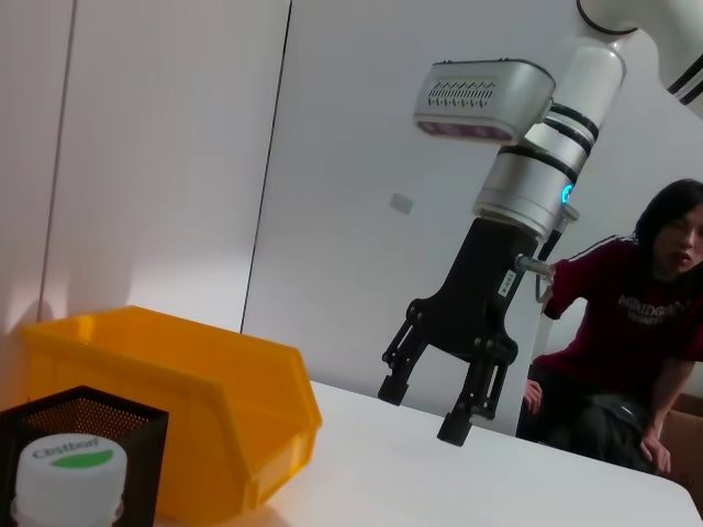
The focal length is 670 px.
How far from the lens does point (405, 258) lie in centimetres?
89.5

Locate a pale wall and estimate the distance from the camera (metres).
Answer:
[331, 165], 0.915 metres

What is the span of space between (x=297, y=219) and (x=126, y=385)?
46.5 cm

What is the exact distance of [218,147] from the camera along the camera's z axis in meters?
0.797

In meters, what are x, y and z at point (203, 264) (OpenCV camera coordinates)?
(-0.172, -0.003, 0.820)

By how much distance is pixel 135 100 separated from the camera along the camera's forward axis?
24.97 inches

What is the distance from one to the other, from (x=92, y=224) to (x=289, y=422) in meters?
0.252

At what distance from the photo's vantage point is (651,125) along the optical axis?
2088mm

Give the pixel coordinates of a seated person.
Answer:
[632,351]

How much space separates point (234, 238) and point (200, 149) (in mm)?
159

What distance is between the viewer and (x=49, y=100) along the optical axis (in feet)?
1.750

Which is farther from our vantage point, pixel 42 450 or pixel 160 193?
pixel 160 193

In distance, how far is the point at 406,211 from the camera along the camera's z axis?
35.10 inches

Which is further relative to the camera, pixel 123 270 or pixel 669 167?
pixel 669 167

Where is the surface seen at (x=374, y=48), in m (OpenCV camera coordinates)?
(0.040, -0.290, 0.891)

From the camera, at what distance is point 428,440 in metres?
0.761

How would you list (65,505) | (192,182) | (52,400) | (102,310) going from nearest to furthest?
(65,505), (52,400), (102,310), (192,182)

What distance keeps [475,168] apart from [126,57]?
1.476 ft

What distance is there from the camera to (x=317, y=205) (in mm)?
923
